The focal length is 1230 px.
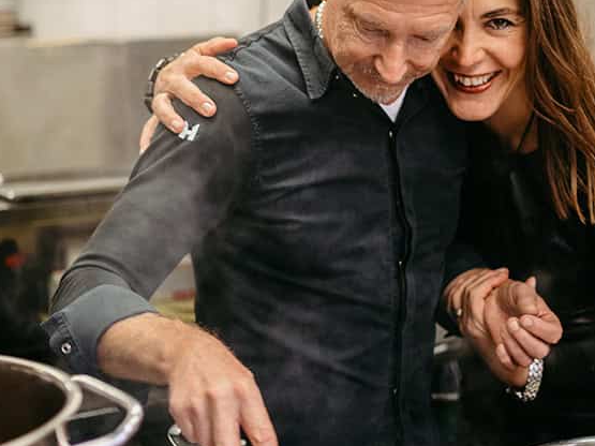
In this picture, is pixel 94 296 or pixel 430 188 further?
pixel 430 188

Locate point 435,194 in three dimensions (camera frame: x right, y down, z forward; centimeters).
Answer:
(23, -5, 207)

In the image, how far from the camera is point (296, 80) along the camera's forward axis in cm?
195

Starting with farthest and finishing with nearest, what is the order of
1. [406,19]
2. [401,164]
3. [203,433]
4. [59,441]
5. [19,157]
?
[19,157]
[401,164]
[406,19]
[203,433]
[59,441]

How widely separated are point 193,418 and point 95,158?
3831 mm

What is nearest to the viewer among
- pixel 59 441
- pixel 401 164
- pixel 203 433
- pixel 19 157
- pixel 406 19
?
pixel 59 441

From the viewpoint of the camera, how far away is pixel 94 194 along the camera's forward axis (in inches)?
175

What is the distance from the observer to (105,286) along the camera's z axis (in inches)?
63.9

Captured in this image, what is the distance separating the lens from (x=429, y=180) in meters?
2.05

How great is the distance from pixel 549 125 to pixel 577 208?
152mm

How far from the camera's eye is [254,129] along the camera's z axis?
75.9 inches

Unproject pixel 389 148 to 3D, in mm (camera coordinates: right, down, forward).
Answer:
(150, -122, 1999)

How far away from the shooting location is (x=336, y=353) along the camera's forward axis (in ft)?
6.59

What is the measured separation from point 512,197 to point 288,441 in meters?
0.60

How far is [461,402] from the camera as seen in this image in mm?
2602

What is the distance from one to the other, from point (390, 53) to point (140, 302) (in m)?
0.50

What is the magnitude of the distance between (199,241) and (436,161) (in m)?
0.42

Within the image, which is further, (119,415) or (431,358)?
(119,415)

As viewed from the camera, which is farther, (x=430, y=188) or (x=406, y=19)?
(x=430, y=188)

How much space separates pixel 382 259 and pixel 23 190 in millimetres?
2761

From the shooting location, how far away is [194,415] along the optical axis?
4.61ft

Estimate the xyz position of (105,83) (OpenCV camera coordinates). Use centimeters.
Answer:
(-78, -57, 512)

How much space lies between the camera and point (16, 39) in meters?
5.76
